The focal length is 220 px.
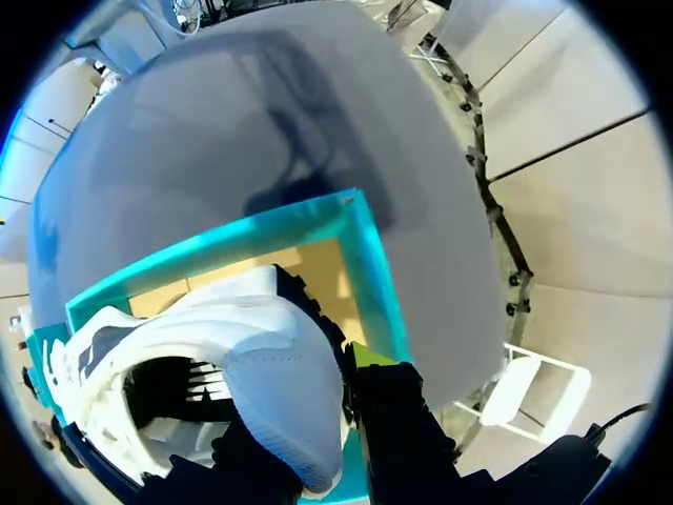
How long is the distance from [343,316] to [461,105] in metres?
1.68

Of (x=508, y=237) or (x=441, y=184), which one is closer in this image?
(x=441, y=184)

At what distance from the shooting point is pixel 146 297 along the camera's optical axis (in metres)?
0.24

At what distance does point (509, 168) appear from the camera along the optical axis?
0.80 m

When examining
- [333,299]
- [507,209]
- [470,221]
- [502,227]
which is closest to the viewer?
[333,299]

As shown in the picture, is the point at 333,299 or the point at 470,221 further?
the point at 470,221

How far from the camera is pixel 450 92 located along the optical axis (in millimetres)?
1127

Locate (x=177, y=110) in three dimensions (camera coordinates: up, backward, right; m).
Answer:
(0.265, -0.258, -0.284)

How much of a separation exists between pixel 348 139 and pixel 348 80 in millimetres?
128

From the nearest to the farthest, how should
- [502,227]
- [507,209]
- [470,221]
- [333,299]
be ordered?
1. [333,299]
2. [470,221]
3. [507,209]
4. [502,227]

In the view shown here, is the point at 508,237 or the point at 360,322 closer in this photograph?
the point at 360,322

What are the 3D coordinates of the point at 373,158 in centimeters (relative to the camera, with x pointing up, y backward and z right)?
(13.6, -27.9, 5.3)

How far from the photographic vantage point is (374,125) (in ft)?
0.92

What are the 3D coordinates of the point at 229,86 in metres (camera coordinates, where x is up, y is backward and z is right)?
(0.294, -0.266, -0.180)

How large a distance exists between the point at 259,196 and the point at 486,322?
0.39 m

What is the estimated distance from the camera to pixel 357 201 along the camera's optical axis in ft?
0.43

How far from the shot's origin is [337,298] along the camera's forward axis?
26.7 centimetres

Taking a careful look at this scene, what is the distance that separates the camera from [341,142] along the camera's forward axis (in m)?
0.28

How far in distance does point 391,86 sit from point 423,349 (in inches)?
16.58

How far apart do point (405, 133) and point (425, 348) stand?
1.041 ft

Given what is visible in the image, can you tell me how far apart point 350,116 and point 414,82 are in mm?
164

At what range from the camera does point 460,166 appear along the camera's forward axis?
0.953 ft

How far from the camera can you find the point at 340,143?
10.88 inches
